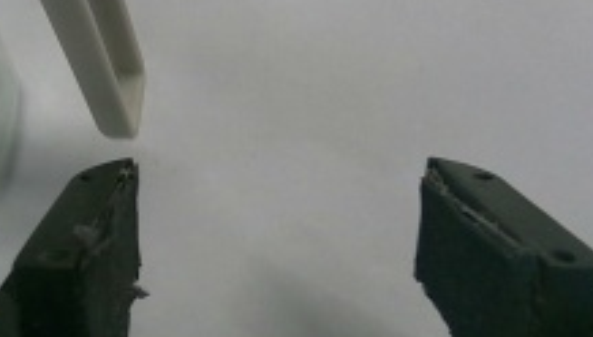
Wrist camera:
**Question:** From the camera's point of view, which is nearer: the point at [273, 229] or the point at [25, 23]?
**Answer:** The point at [273, 229] is nearer.

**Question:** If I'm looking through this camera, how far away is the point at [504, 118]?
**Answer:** The depth is 17.1 cm.

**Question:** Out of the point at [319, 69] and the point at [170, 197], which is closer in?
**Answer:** Should be the point at [170, 197].

